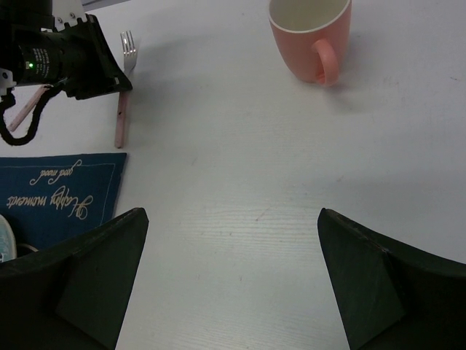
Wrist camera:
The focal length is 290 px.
The fork at pixel (129, 52) within 70 cm of the fingers' ends? Return a boolean.

True

Moving forward 9 cm along where it's aimed, does the hand stay short of the placemat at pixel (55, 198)? Return a boolean.

True

Tell me the along-axis distance from the gripper's tips to the cup.

19.7 cm

Align with the cup: left or right?

Right

